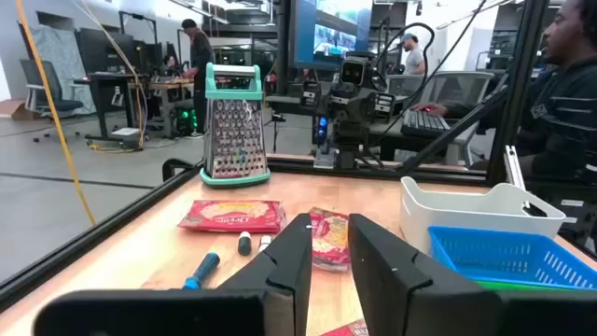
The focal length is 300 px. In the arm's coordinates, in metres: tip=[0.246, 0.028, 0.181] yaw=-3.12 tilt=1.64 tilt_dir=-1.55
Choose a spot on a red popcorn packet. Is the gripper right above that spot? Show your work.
Red popcorn packet: at (225, 216)
Where the gripper would land: below the picture
Error right in the picture ≈ -0.133 m
Error up in the picture ≈ 0.363 m
Picture right, in the arm's axes = (cos(yaw), sin(yaw)) = (cos(-3.12), sin(-3.12)) = (-1.000, -0.022)
Picture up, in the arm's axes = (-sin(yaw), cos(yaw)) = (0.022, -1.000)
Move = error right · picture right + error up · picture up = -0.133 · (-1.000, -0.022) + 0.363 · (0.022, -1.000) = (0.141, -0.360) m
Goal = tip + move = (0.246, 0.028) + (0.141, -0.360) = (0.387, -0.332) m
Distance to move = √(0.141² + (-0.360)²) = 0.387 m
Lined up (within 0.02 m)? 0.387 ≥ 0.02, so no
